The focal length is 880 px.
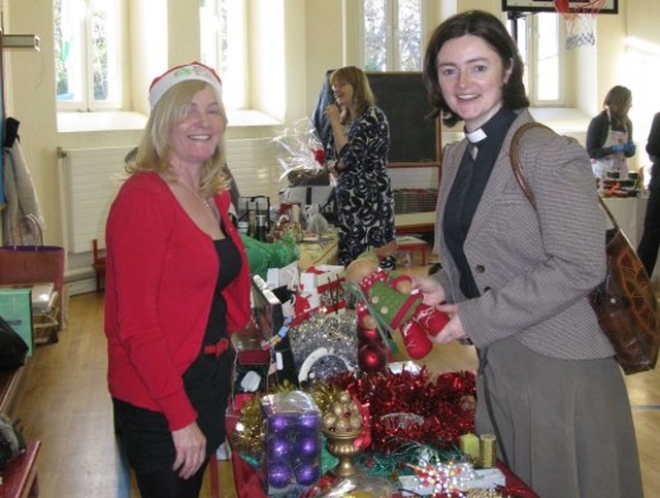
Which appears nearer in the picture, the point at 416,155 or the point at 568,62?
the point at 416,155

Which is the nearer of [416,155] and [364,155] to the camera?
[364,155]

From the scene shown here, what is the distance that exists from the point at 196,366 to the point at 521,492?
0.68 metres

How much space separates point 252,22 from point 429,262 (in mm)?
2843

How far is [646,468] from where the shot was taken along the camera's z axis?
324 cm

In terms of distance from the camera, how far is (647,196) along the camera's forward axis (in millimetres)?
6582

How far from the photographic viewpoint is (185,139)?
1849 millimetres

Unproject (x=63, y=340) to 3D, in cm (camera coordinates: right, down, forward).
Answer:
(-162, 56, 536)

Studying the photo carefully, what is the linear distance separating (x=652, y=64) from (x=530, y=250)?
353 inches

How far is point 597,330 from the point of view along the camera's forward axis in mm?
1638

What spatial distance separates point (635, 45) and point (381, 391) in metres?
8.57

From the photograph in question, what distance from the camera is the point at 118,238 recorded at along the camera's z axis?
1.69 m

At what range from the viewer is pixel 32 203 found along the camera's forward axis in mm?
4762

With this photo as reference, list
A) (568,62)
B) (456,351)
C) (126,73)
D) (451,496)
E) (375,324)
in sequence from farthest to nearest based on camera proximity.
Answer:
1. (568,62)
2. (126,73)
3. (456,351)
4. (375,324)
5. (451,496)

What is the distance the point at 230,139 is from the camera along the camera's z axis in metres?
7.69

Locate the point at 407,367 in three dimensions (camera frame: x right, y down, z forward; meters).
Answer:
(0.30, 0.45, 3.35)

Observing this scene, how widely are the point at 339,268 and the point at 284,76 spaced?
5.20 metres

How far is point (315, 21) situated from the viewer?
27.2 ft

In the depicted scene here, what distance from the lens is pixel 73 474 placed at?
3.31m

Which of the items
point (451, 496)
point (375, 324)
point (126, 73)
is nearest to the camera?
point (451, 496)

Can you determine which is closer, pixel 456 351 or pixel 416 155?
pixel 456 351

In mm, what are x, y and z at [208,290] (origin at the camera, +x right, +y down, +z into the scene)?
(-244, 83, 1778)

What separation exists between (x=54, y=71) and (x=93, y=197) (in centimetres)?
96
